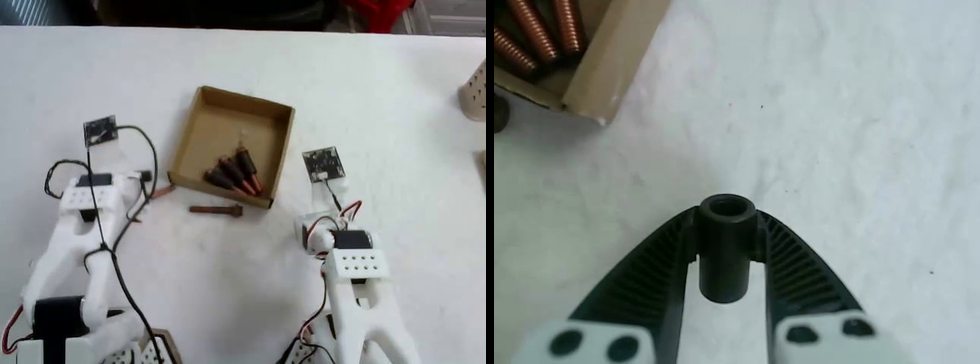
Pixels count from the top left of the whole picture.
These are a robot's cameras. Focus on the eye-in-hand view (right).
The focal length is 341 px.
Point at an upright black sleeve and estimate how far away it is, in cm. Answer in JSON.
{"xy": [725, 258], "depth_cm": 12.3}
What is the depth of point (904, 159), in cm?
16.3
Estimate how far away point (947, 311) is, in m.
0.17
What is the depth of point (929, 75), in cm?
16.4
